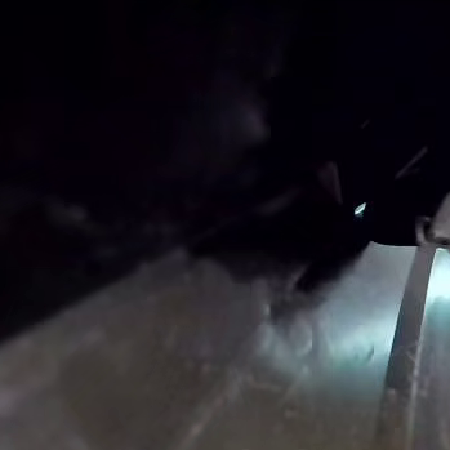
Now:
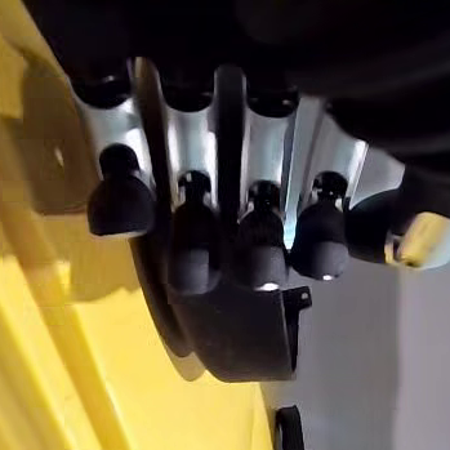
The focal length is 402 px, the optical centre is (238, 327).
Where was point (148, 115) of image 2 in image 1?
moved
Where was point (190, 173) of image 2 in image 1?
moved
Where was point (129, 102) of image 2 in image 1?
moved
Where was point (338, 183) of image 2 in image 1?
moved
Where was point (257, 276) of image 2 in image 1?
moved
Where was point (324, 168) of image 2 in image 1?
moved
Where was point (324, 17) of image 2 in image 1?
on the gripper
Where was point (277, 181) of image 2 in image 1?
moved
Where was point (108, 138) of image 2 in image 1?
moved
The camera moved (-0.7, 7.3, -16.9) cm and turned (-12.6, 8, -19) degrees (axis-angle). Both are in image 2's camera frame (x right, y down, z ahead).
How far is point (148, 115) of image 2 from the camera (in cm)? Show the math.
Same point in image 1: it moved, so can't triangulate
Estimated depth ≈ 9.5 cm
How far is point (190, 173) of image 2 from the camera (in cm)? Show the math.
Same point in image 1: it moved, so can't triangulate
Estimated depth ≈ 9.5 cm
